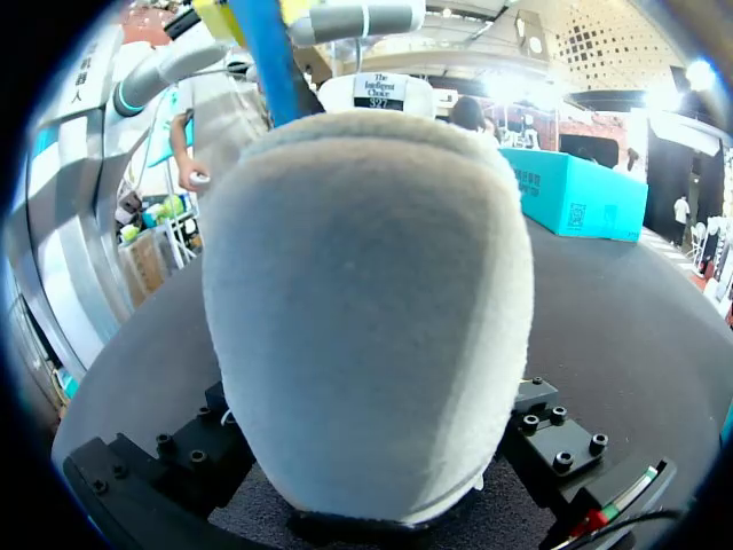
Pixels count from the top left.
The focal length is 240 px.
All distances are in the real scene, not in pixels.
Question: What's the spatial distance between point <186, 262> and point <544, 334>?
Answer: Approximately 215.0 cm

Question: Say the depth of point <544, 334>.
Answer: Approximately 15.2 cm

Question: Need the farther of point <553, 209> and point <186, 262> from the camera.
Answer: Point <186, 262>

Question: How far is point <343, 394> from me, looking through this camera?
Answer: Approximately 3.7 cm

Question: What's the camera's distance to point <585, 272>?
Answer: Approximately 22.4 cm

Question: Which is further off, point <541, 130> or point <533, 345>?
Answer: Point <541, 130>

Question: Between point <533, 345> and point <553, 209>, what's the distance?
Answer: Approximately 31.2 cm

